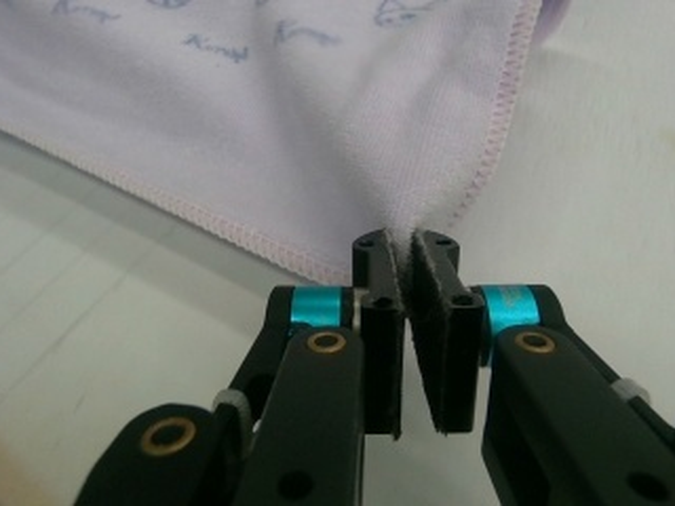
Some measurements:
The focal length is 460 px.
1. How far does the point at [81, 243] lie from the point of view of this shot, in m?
Roughly 0.16 metres.
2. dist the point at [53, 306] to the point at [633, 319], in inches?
About 7 inches apart.
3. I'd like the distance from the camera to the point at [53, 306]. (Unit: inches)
Somewhere near 6 inches.
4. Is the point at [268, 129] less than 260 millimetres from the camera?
yes
